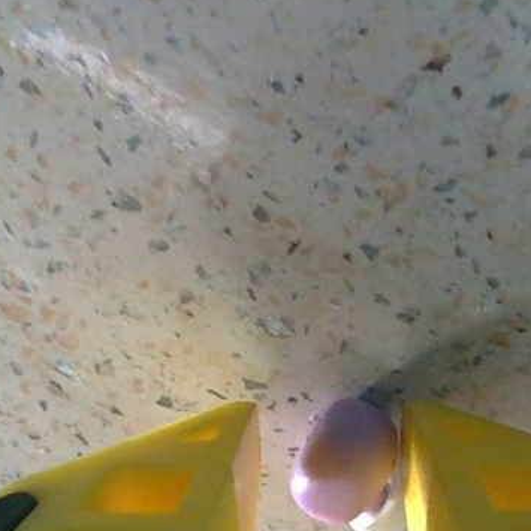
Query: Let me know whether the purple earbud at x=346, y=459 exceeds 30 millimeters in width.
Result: no
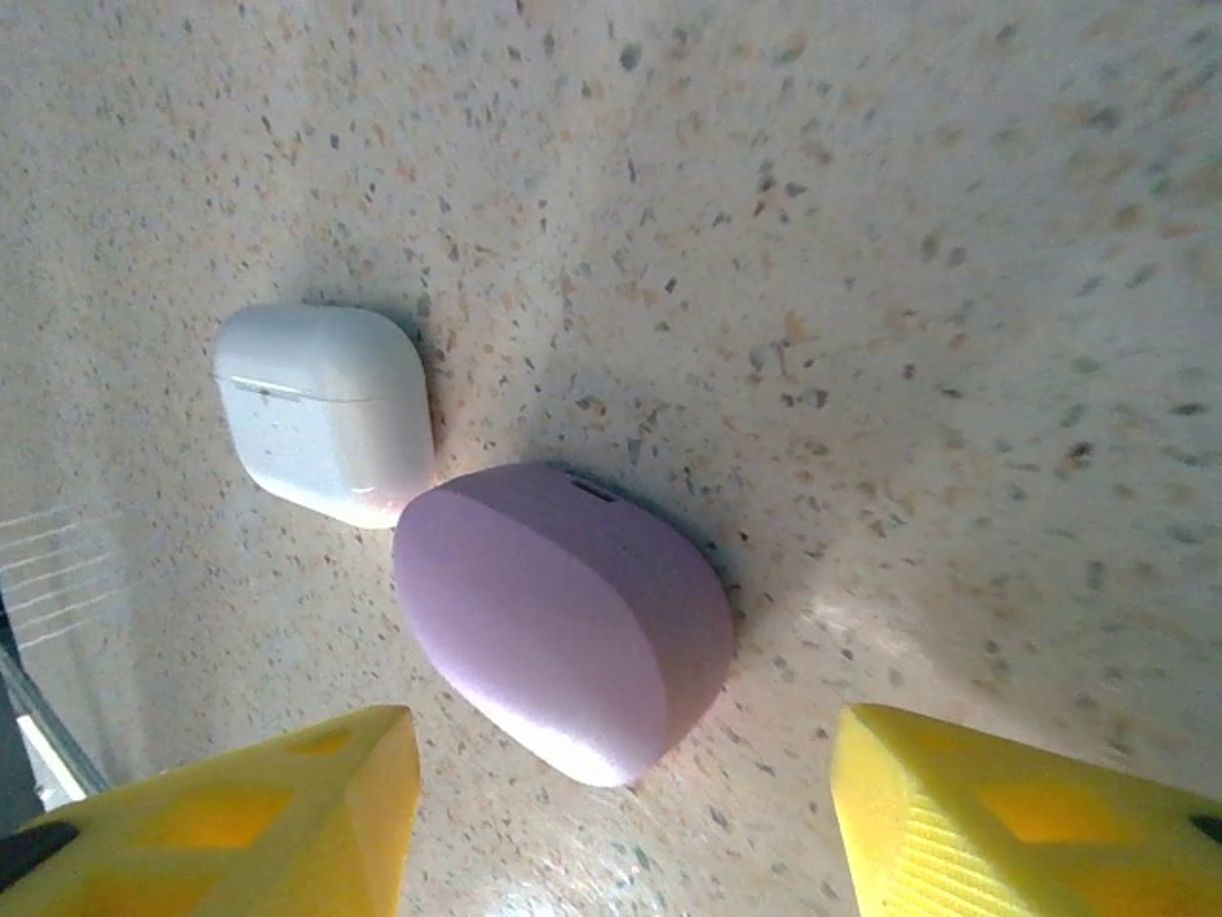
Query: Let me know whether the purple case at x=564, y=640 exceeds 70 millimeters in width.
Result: no
